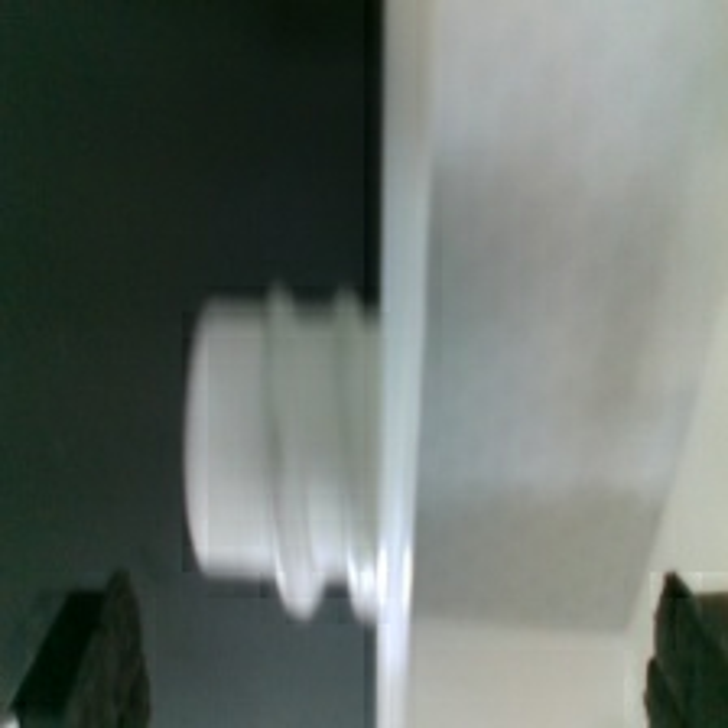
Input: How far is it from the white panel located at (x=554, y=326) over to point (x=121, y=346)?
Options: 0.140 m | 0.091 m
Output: 0.091 m
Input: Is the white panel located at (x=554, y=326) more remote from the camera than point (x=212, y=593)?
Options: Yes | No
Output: No
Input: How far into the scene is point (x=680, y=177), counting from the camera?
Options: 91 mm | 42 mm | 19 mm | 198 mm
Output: 91 mm
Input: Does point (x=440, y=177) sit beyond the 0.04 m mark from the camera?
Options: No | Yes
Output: Yes
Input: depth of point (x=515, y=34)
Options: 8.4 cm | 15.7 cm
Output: 8.4 cm
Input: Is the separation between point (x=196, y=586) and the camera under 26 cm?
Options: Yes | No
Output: Yes
